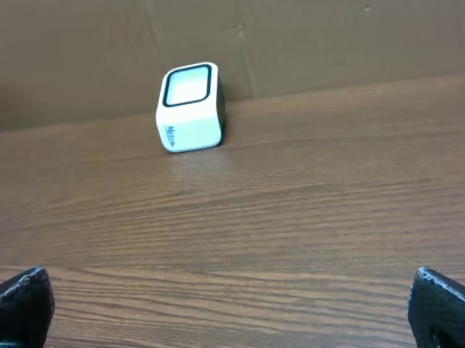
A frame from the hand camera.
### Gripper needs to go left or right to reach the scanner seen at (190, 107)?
Left

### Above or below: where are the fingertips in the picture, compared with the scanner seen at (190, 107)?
Below

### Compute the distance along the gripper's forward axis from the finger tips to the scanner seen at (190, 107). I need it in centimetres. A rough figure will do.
42 centimetres

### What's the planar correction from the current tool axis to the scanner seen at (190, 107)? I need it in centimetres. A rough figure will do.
6 centimetres left; 9 centimetres down

